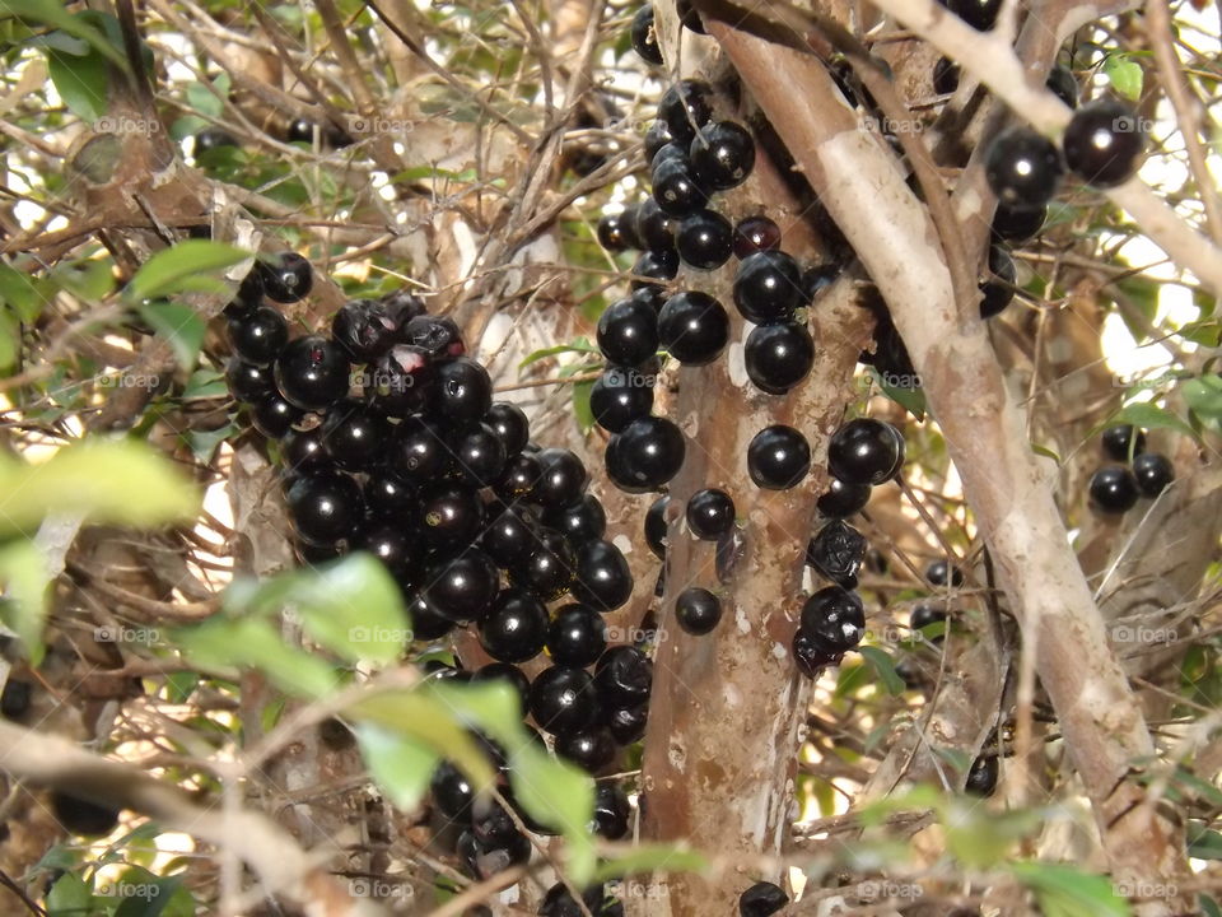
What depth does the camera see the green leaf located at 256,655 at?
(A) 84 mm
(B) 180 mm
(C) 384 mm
C
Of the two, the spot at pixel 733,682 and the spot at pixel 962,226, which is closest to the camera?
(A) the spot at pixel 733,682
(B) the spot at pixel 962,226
B
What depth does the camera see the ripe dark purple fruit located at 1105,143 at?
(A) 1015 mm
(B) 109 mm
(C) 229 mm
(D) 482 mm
D
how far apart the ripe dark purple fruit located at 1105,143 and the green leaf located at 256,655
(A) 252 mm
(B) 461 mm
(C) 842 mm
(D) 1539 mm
A
